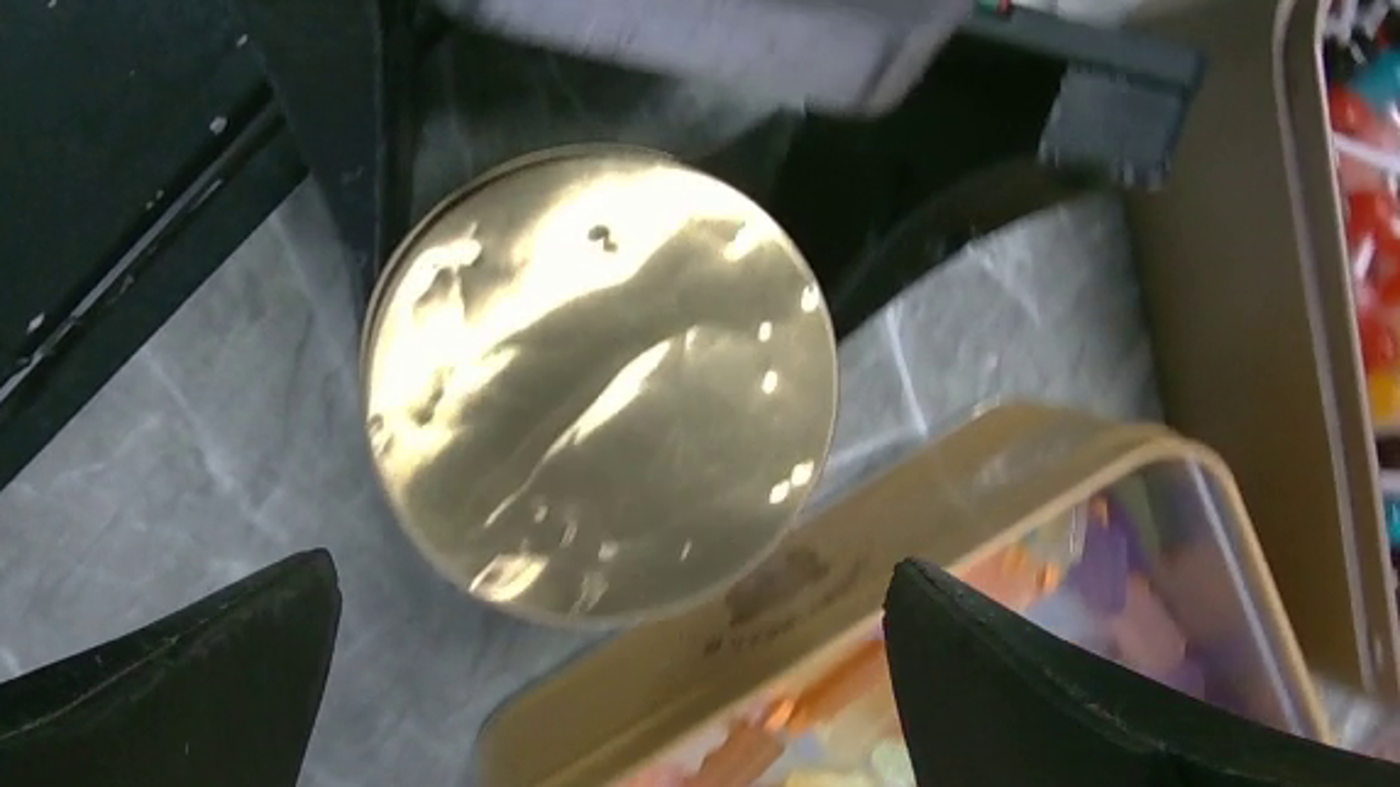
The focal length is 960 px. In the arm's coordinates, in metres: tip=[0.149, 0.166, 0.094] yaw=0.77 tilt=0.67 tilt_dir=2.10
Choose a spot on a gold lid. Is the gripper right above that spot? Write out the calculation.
Gold lid: at (599, 340)
Going straight down, the gripper lands at: (587, 541)
Offset right in the picture ~ 0.003 m
Offset up in the picture ~ 0.035 m
Picture right, in the arm's axes = (cos(yaw), sin(yaw)) = (cos(0.77), sin(0.77)) = (0.718, 0.696)
Picture up, in the arm's axes = (-sin(yaw), cos(yaw)) = (-0.696, 0.718)
Move = offset right * picture right + offset up * picture up = 0.003 * (0.718, 0.696) + 0.035 * (-0.696, 0.718) = (-0.022, 0.027) m
Goal = tip + move = (0.149, 0.166) + (-0.022, 0.027) = (0.127, 0.193) m
Length of the move = sqrt((-0.022)**2 + 0.027**2) = 0.035 m
Lined up (within 0.02 m)? 0.035 >= 0.02, so no
